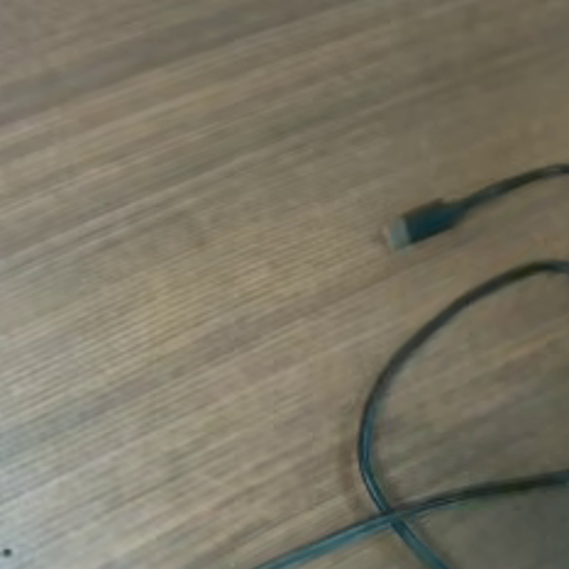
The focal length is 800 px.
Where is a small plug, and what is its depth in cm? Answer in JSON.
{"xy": [435, 216], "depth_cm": 27.2}
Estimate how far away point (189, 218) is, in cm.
26.4
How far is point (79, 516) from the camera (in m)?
0.235
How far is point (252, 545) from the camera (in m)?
0.243
